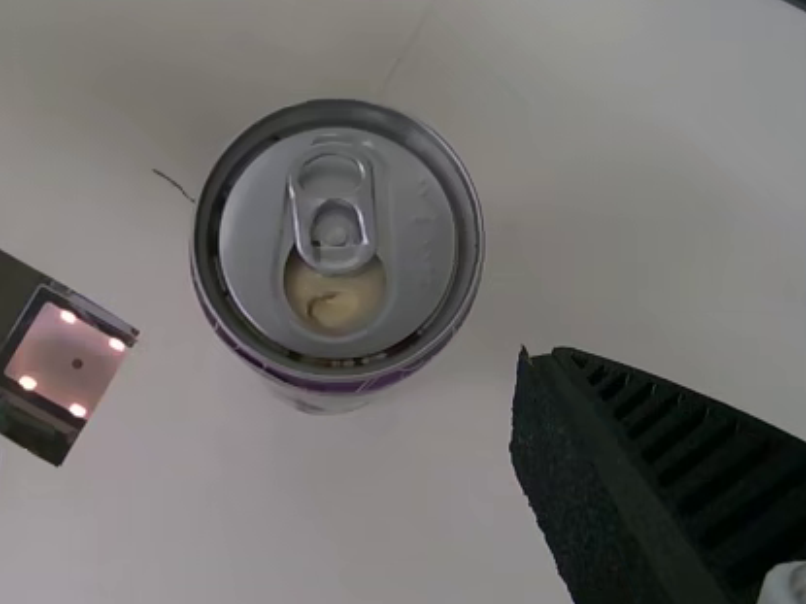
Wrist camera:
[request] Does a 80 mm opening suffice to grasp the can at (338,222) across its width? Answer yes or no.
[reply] Yes
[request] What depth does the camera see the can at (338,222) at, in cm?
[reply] 14.1 cm
